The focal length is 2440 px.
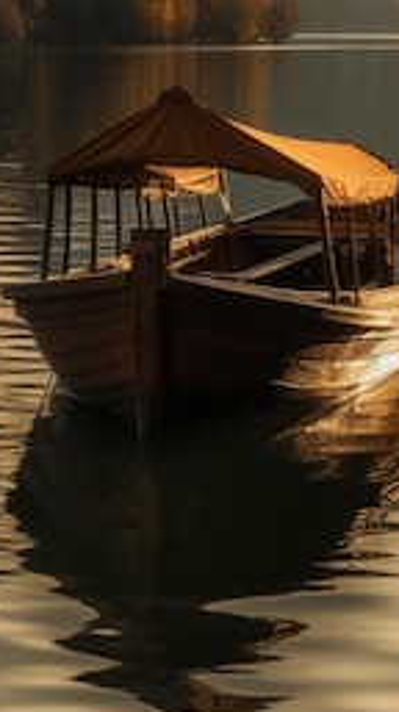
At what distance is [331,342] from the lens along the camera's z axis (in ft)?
82.7

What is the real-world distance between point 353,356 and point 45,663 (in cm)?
1224

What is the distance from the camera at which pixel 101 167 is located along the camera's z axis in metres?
25.6

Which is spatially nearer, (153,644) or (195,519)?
(153,644)

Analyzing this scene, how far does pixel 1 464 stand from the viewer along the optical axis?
21.4 m

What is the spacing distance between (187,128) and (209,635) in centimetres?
1062

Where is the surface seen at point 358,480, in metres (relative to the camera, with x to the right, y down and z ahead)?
(1.37, 1.07, 21.06)

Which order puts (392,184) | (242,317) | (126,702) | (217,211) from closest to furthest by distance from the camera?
(126,702) → (242,317) → (392,184) → (217,211)

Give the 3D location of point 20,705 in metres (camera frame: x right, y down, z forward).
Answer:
(-0.96, 1.86, 13.21)

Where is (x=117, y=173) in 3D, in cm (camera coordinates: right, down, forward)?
(-90, -202, 2693)

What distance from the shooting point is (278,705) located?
43.8 feet

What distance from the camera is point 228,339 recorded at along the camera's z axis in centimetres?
2396

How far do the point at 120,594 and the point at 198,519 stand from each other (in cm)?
304

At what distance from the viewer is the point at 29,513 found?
19.2 metres

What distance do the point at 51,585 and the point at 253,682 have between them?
9.96 feet

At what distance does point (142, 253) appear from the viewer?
75.2 ft

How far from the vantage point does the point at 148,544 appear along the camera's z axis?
18.3m

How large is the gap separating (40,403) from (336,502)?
5909 millimetres

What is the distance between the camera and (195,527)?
19.1 m

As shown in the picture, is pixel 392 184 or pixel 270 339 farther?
pixel 392 184

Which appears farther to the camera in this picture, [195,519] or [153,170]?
[153,170]

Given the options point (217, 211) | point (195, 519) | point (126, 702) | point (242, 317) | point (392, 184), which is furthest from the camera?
point (217, 211)

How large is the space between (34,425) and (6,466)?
2504mm
